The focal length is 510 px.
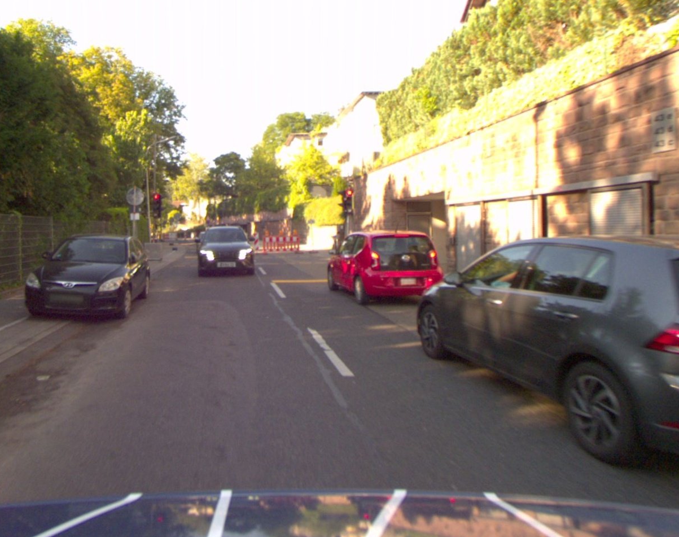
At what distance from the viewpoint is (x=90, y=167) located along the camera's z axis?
1946 centimetres

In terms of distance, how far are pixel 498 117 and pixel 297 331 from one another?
31.1 feet

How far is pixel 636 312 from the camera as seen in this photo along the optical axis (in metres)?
3.61

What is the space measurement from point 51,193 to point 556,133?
45.0 feet

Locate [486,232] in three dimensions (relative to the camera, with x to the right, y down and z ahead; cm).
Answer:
(334, -91, 1364)

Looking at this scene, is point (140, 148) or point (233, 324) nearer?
point (233, 324)

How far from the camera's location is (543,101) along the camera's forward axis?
12.8 metres

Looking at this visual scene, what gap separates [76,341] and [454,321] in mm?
5496

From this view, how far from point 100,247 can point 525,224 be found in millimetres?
8880

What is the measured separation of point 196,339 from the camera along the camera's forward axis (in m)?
7.62

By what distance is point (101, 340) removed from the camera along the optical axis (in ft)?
24.5

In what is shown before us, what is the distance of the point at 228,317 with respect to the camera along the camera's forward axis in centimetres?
943

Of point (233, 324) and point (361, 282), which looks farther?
point (361, 282)

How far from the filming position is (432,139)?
739 inches

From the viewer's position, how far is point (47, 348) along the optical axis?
6.69 meters

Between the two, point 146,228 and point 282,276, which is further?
point 146,228

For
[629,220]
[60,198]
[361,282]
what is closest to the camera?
[629,220]

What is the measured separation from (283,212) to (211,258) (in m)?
40.3

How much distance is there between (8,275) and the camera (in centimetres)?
1229

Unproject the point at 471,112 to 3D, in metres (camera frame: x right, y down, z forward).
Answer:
(3.84, -4.93, 17.13)

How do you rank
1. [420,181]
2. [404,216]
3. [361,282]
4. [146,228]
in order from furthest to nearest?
[146,228]
[404,216]
[420,181]
[361,282]

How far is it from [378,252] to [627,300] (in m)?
6.61

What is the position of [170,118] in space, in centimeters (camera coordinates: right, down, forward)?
(-1871, -1638, 5273)
